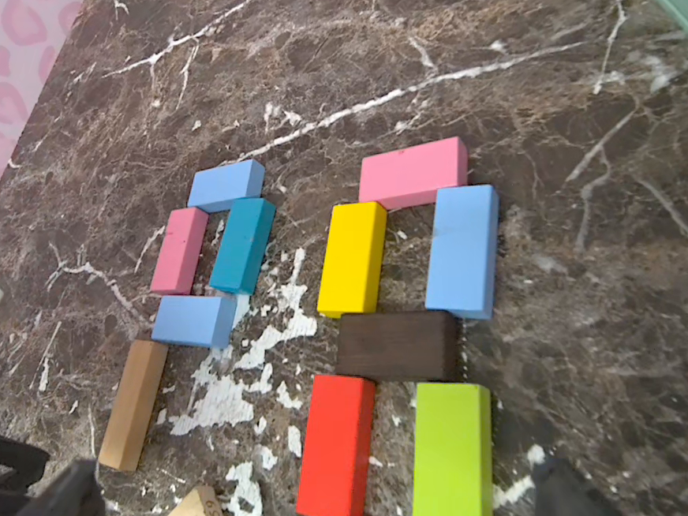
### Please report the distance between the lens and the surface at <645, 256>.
238 millimetres

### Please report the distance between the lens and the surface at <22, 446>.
282 millimetres

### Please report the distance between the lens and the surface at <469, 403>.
243 millimetres

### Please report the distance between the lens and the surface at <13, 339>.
494 millimetres

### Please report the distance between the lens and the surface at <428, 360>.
260 millimetres

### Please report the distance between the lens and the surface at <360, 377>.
278 millimetres

